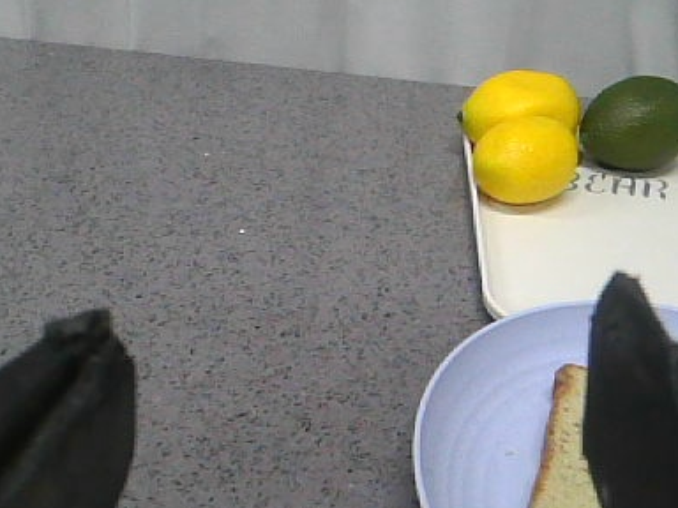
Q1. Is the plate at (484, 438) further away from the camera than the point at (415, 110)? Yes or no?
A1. no

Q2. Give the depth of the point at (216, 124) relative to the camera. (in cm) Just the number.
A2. 64.2

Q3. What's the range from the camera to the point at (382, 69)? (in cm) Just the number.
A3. 75.1

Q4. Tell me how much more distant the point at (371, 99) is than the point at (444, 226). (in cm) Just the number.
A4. 16.6

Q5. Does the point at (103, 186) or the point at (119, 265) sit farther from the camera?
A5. point at (103, 186)

